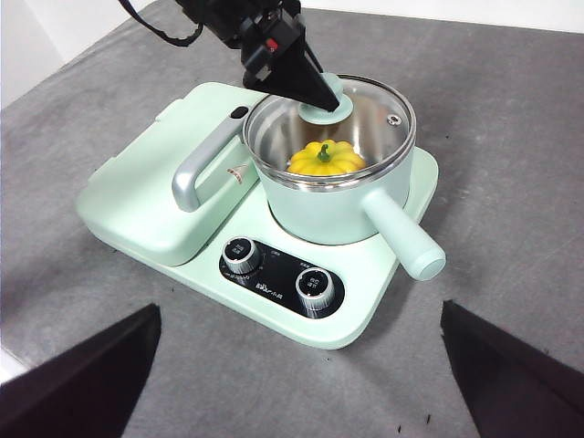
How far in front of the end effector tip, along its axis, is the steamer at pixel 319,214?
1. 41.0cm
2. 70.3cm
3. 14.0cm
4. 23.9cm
4

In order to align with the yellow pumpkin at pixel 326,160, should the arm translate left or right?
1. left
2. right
2

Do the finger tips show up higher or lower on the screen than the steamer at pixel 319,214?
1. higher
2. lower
2

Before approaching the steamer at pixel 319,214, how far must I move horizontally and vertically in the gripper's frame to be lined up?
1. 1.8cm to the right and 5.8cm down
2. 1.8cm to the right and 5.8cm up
1

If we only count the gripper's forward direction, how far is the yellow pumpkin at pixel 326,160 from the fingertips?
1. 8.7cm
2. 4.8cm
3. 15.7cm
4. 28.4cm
4

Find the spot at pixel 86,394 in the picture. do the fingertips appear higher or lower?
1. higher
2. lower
1

